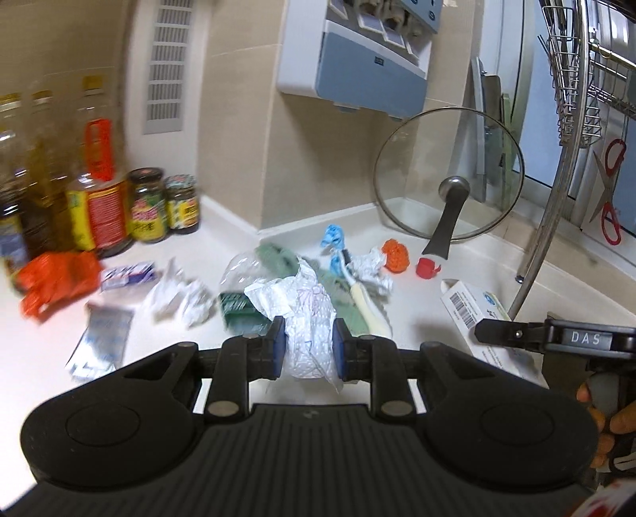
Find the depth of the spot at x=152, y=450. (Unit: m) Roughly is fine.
0.04
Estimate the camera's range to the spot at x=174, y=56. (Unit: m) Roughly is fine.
0.41
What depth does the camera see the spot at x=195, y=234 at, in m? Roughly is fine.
0.53
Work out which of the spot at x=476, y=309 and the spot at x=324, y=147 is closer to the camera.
spot at x=476, y=309
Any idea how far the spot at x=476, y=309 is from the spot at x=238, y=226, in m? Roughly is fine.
0.36
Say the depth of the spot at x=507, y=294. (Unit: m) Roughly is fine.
0.50
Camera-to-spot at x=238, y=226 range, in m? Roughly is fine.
0.46
